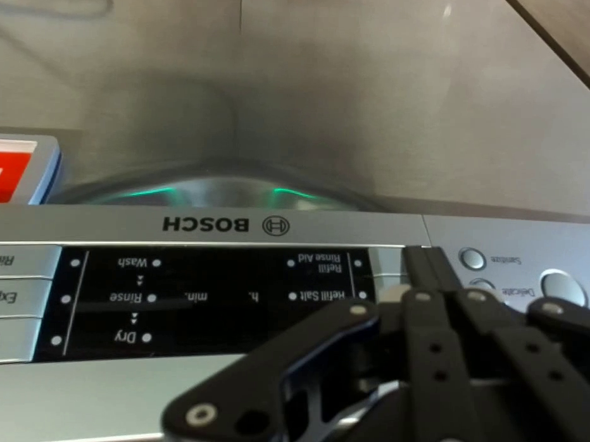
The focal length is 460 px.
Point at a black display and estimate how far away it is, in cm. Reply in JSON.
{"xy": [179, 300], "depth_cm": 17.3}
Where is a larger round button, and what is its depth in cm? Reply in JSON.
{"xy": [559, 284], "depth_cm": 21.4}
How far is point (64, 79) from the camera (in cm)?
27.0
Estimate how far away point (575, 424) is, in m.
0.075
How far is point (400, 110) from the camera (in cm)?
31.2
